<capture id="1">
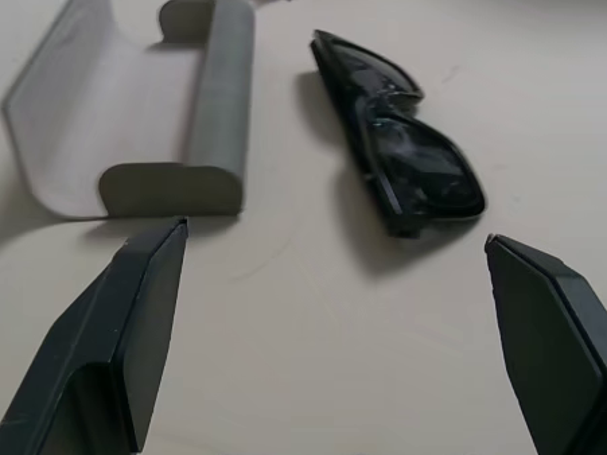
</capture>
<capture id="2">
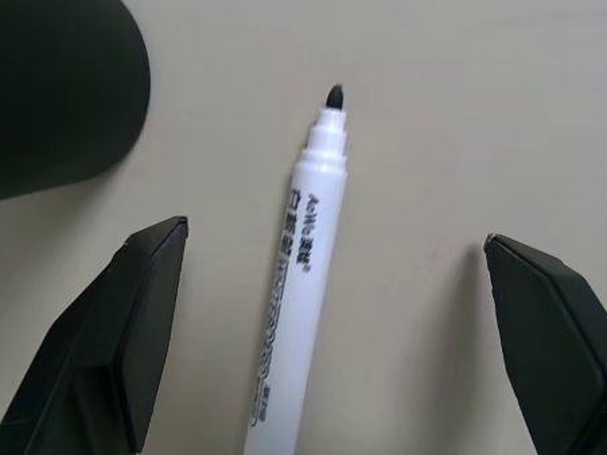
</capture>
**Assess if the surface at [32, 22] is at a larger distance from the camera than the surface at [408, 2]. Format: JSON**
{"answer": false}

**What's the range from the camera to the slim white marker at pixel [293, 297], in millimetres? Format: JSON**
{"answer_mm": 142}

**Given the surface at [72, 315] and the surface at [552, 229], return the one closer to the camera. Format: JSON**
{"answer": "surface at [72, 315]"}

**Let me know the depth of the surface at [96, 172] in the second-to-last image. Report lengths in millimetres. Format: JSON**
{"answer_mm": 238}

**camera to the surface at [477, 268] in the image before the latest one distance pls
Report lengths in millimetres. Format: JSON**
{"answer_mm": 205}

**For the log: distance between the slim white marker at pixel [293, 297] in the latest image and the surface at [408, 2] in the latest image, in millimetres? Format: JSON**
{"answer_mm": 80}

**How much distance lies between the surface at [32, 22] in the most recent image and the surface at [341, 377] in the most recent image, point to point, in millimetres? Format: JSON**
{"answer_mm": 115}

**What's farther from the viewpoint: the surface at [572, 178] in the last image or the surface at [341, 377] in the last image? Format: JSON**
{"answer": "surface at [341, 377] in the last image"}

